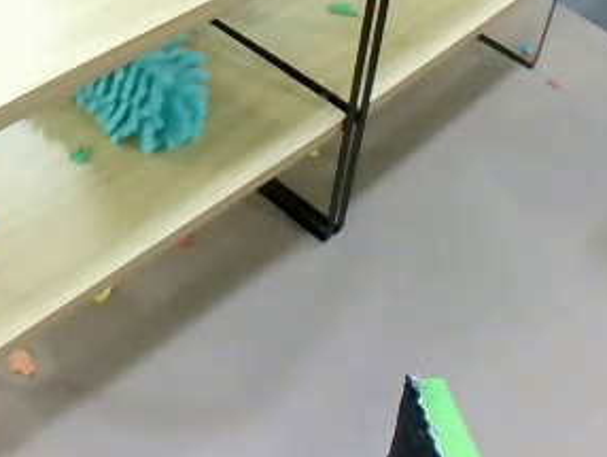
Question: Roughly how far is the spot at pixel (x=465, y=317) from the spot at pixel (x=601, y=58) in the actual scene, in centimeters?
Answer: Around 50.9 cm.

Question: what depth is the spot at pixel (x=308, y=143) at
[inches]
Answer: Depth: 24.0 in.

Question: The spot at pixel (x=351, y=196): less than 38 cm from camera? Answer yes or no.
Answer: No

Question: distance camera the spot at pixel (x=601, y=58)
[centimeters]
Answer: That's 101.1 cm.

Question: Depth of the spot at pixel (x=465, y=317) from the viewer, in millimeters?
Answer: The camera is 715 mm from the spot at pixel (x=465, y=317).

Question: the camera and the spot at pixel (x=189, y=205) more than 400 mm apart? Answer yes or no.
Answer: Yes

